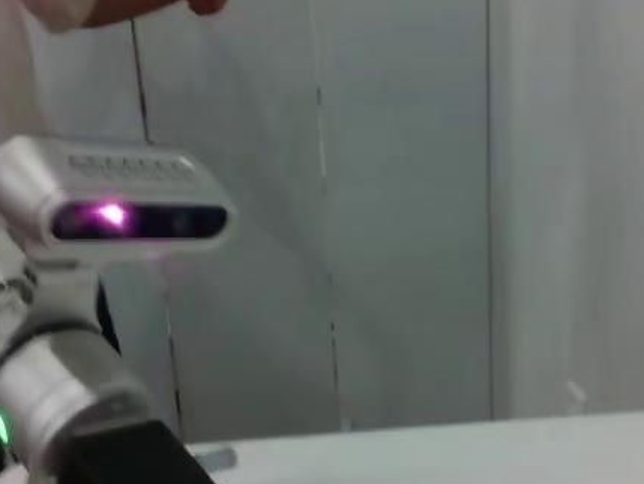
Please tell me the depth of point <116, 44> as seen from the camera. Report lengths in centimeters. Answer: Depth: 193.4 cm.
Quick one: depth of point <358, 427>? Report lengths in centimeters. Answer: 217.4 cm.
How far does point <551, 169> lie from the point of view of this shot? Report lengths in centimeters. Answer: The camera is 163.6 cm from point <551, 169>.
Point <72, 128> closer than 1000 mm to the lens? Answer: nope
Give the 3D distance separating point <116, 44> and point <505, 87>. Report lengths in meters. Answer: About 0.807 m apart.
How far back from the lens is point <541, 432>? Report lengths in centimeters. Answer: I'd say 70.5 cm.
